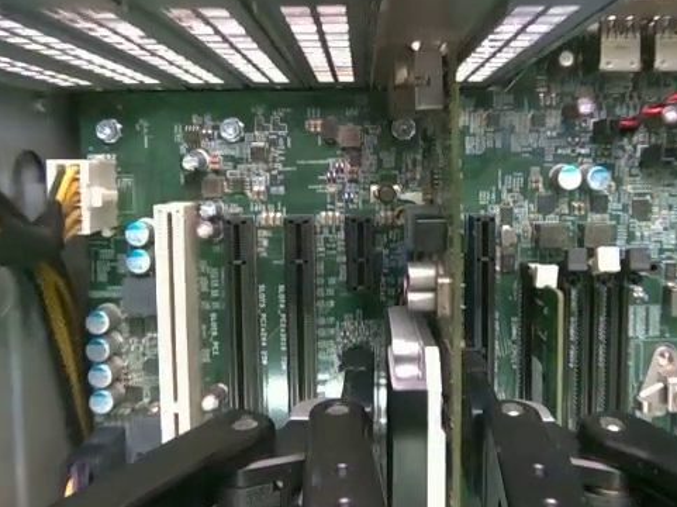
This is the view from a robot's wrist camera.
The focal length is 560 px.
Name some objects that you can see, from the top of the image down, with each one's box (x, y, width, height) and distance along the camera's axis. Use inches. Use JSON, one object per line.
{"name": "white power connector", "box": [46, 156, 72, 79], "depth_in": 6.8}
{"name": "blue cylindrical capacitor", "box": [581, 165, 31, 28], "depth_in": 7.3}
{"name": "white PCI slot", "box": [153, 203, 50, 239], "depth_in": 7.0}
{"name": "black expansion slot", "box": [464, 214, 33, 163], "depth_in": 7.3}
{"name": "black expansion slot", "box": [284, 215, 33, 195], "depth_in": 7.4}
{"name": "black expansion slot", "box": [345, 215, 31, 77], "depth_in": 7.4}
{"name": "black expansion slot", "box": [224, 217, 38, 190], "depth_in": 7.3}
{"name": "blue cylindrical capacitor", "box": [124, 218, 29, 30], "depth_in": 7.2}
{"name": "blue cylindrical capacitor", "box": [125, 248, 28, 28], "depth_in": 7.2}
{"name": "black memory slot", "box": [519, 263, 26, 138], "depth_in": 7.3}
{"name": "black memory slot", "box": [605, 269, 35, 142], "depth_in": 7.3}
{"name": "black memory slot", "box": [560, 273, 35, 157], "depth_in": 7.6}
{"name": "black memory slot", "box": [588, 276, 27, 137], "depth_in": 7.5}
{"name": "blue cylindrical capacitor", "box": [84, 303, 38, 32], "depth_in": 7.3}
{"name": "blue cylindrical capacitor", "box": [86, 331, 36, 32], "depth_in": 7.3}
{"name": "blue cylindrical capacitor", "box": [87, 356, 37, 33], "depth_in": 7.3}
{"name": "blue cylindrical capacitor", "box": [89, 384, 36, 31], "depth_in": 7.3}

